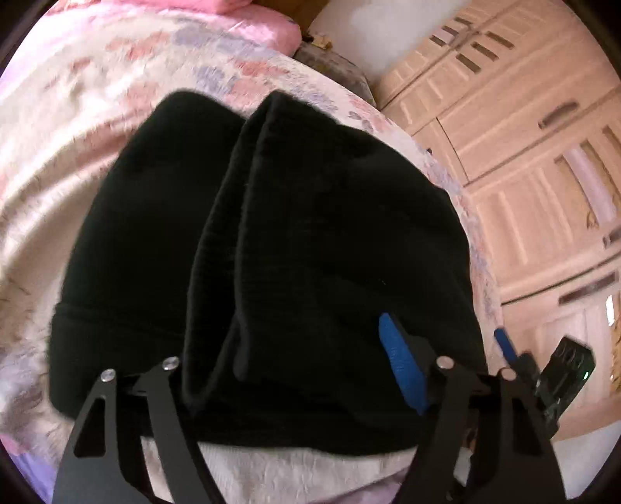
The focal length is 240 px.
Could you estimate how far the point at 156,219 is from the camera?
Approximately 0.114 metres
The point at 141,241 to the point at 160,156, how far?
Approximately 0.054 metres
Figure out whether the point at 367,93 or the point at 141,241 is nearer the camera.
The point at 141,241
